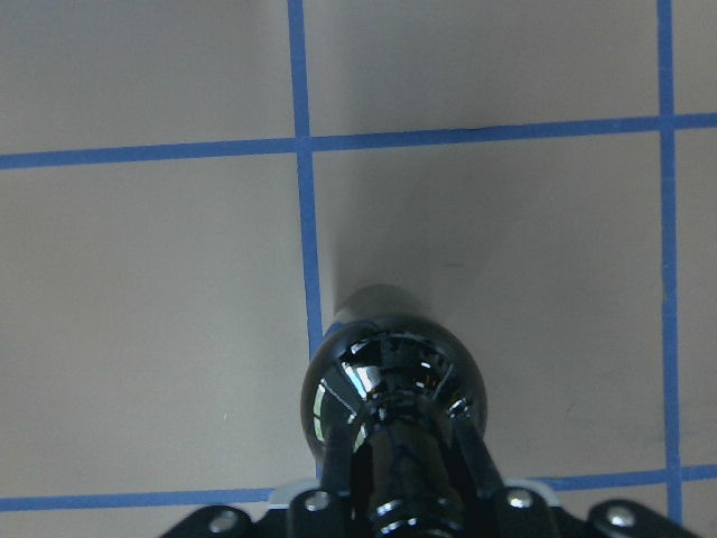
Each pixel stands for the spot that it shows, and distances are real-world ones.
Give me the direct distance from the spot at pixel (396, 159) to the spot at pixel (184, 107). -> 14.4 centimeters
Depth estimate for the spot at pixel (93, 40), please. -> 33.8 centimeters
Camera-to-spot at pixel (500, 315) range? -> 35.0 centimeters
